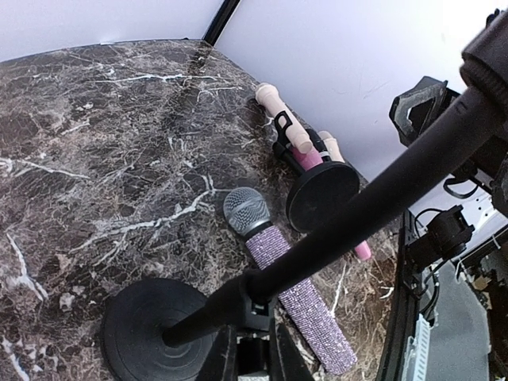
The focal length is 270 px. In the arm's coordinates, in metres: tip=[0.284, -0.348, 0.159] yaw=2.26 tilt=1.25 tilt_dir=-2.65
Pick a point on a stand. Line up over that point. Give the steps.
Stand: pixel (240, 305)
Spot straight below the gripper: (167, 366)
Offset right in the image ~ -0.005 m (measured parallel to the ground, though from here the point appears right of the landing spot)
Offset up in the image ~ 0.013 m
Image right, in the arm's axes = (cos(yaw), sin(yaw)) = (cos(2.26), sin(2.26)) = (-0.636, 0.772)
Image up, in the arm's axes = (-sin(yaw), cos(yaw)) = (-0.772, -0.636)
Move = offset right * image right + offset up * image up = -0.005 * (-0.636, 0.772) + 0.013 * (-0.772, -0.636) = (-0.007, -0.012) m
Goal = tip + move = (0.284, -0.348) + (-0.007, -0.012) = (0.277, -0.360) m
Length of the move = sqrt((-0.007)**2 + (-0.012)**2) = 0.014 m
Lined up before moving (within 0.02 m)? 0.014 < 0.02, so yes
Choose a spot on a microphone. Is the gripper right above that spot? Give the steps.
Microphone: pixel (246, 209)
Spot straight below the gripper: (167, 366)
Offset right in the image ~ 0.053 m
Offset up in the image ~ 0.162 m
Image right, in the arm's axes = (cos(yaw), sin(yaw)) = (cos(2.26), sin(2.26)) = (-0.636, 0.772)
Image up, in the arm's axes = (-sin(yaw), cos(yaw)) = (-0.772, -0.636)
Move = offset right * image right + offset up * image up = 0.053 * (-0.636, 0.772) + 0.162 * (-0.772, -0.636) = (-0.159, -0.062) m
Goal = tip + move = (0.284, -0.348) + (-0.159, -0.062) = (0.125, -0.410) m
Length of the move = sqrt((-0.159)**2 + (-0.062)**2) = 0.171 m
Lined up (within 0.02 m)? 0.171 >= 0.02, so no
